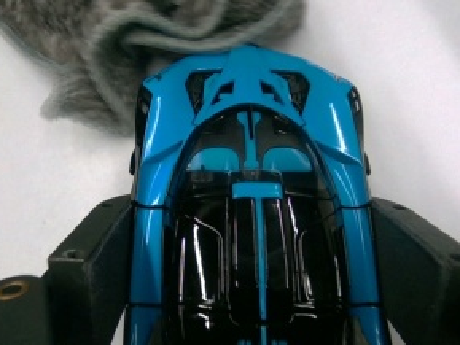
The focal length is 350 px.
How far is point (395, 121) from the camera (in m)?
0.127
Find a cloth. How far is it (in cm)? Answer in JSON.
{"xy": [97, 40], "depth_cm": 11.3}
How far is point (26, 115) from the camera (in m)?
0.140
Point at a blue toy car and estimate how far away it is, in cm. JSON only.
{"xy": [253, 290], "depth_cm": 7.3}
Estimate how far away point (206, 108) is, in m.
0.089
